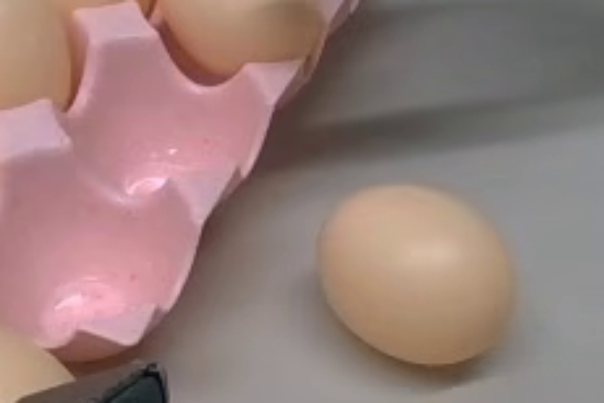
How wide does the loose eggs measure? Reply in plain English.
About 4.4 centimetres across.
